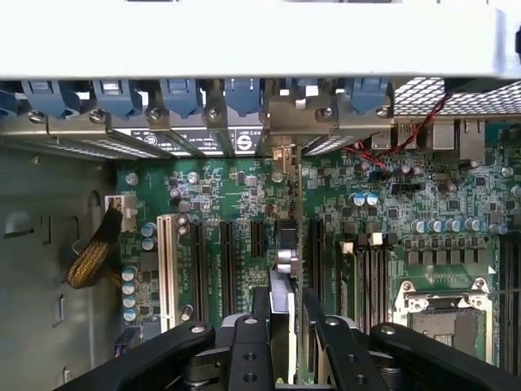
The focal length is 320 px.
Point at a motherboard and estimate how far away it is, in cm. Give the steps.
Position in the image: (408, 236)
Edge pixels: (121, 250), (511, 250)
Size in the image = 511 - 121 = 390 px
Physical size ≈ 27.9 cm
Depth = focal length * physical size / size in the image = 320 * 27.9 / 390 = 22.9 cm
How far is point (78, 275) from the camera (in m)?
0.155
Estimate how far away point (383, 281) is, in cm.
22.6
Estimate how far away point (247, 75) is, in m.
0.073
